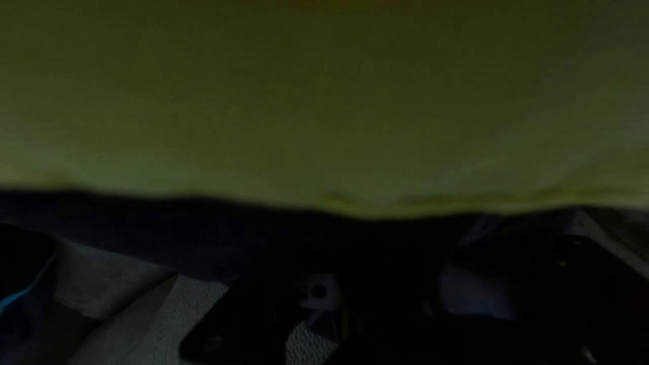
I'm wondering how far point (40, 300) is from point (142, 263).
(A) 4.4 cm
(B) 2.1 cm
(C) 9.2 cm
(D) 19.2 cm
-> C
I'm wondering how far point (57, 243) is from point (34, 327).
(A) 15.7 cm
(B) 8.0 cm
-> B
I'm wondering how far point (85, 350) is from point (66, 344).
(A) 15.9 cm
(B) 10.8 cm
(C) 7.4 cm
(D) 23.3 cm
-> C
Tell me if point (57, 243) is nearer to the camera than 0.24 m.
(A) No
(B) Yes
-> A
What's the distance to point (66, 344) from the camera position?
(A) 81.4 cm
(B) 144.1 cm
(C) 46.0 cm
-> C
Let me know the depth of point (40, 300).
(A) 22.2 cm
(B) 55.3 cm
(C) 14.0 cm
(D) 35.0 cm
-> D
